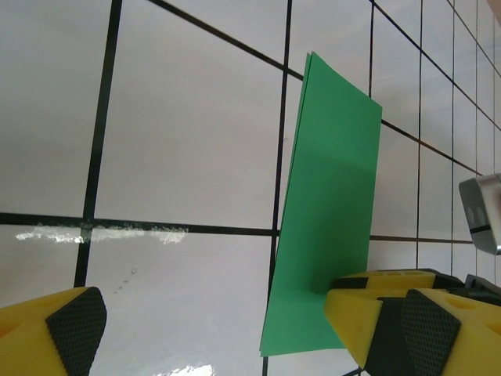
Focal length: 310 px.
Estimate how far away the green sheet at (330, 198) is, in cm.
21.9
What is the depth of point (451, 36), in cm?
39.2
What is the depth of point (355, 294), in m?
0.166
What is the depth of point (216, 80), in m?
0.157
